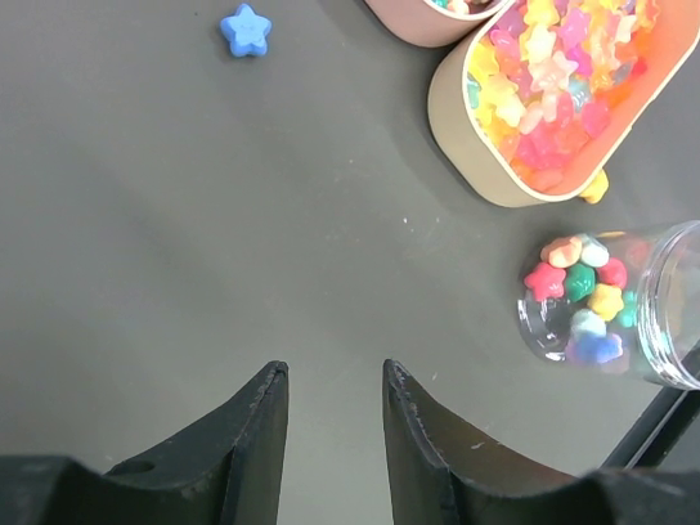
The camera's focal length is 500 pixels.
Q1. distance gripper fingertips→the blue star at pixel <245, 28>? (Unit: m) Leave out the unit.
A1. 0.183

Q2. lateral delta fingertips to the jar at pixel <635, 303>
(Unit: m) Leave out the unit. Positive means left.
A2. -0.147

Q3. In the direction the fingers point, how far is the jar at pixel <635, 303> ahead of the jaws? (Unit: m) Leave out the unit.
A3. 0.080

